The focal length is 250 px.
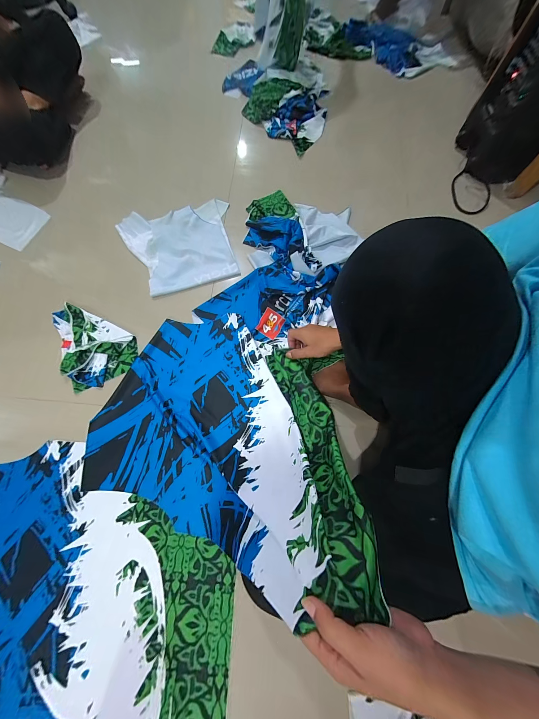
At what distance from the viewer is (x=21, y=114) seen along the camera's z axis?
83.8 cm

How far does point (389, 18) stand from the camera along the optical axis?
1064 mm

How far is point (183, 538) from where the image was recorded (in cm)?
54.7

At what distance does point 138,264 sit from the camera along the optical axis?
2.472 feet

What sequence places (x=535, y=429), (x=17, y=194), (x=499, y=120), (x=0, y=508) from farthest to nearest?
1. (x=17, y=194)
2. (x=499, y=120)
3. (x=0, y=508)
4. (x=535, y=429)

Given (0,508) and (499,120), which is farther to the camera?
(499,120)

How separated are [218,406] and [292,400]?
0.621 feet

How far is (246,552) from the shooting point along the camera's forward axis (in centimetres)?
43.1

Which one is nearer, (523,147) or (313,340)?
(313,340)

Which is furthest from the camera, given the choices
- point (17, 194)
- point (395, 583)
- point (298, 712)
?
point (17, 194)

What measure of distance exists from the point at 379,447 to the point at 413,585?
0.865 feet

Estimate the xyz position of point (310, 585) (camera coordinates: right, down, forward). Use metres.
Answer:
(0.049, 0.272, 0.306)

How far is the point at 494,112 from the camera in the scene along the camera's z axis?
70.9 centimetres

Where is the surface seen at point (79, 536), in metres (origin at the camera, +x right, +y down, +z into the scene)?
(-0.418, 0.388, 0.550)

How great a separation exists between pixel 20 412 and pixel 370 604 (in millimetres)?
831

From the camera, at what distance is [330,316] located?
0.676m

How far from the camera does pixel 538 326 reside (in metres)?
0.234

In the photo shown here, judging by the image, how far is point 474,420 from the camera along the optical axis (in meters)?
0.288

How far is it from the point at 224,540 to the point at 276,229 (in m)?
0.807

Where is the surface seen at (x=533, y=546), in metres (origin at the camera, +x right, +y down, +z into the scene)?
(0.231, 0.163, 0.225)

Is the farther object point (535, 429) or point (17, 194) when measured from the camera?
point (17, 194)

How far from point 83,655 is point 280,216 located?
45.46 inches

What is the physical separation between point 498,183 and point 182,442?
1.265 m
